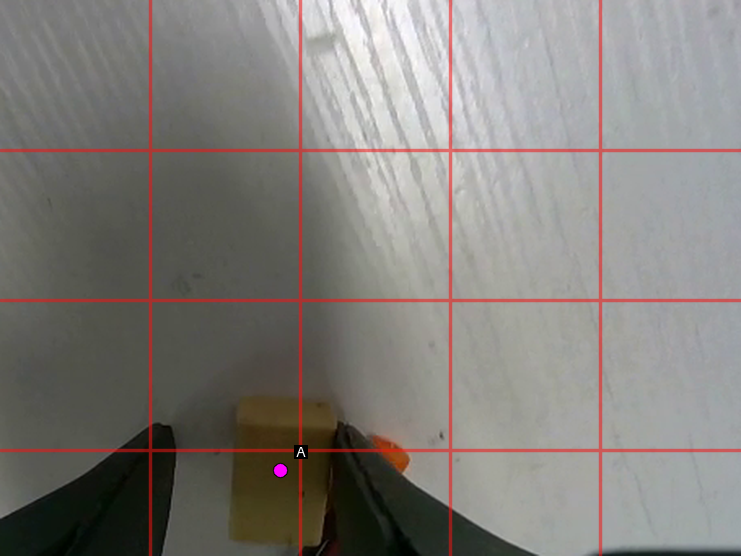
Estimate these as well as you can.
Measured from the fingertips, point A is 1 cm away.
